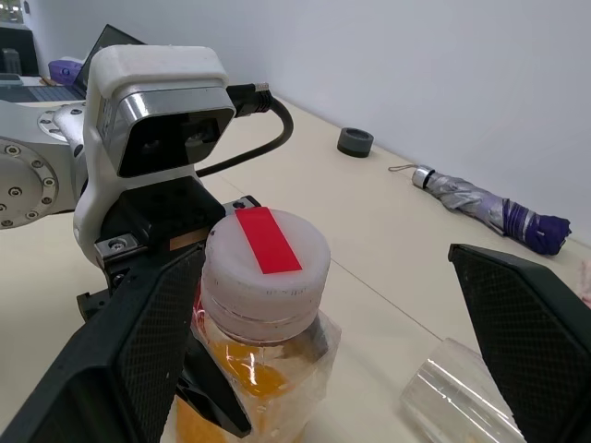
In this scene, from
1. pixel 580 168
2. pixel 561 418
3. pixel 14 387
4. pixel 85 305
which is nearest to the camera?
pixel 561 418

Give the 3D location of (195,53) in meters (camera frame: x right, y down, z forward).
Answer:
(-0.036, -0.062, 0.133)

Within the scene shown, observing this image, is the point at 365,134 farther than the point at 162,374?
Yes

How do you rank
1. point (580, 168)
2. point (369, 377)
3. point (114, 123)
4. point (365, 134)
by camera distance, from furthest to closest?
point (365, 134), point (580, 168), point (369, 377), point (114, 123)

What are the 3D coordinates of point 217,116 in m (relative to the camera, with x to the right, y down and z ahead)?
(-0.028, -0.040, 0.136)

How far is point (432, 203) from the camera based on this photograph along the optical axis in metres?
0.57

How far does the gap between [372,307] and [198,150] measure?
0.824 ft

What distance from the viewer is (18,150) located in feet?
0.58

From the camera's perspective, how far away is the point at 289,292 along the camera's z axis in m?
0.11

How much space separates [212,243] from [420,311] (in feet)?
0.94

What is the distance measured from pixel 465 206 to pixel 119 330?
575 mm

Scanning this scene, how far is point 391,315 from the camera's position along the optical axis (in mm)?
344

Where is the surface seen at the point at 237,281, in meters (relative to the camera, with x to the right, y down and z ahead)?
(-0.017, 0.018, 0.112)

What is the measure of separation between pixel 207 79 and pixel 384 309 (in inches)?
11.06

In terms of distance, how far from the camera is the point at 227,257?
121mm

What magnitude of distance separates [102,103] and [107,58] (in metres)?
0.01

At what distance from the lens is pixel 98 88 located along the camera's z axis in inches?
4.67

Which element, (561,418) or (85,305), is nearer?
(561,418)

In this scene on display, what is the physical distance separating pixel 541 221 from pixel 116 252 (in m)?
0.54

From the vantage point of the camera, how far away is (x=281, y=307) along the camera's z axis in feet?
0.38

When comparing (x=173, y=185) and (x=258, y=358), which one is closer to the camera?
(x=258, y=358)

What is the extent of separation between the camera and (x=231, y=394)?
5.18 inches

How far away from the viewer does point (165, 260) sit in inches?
3.23
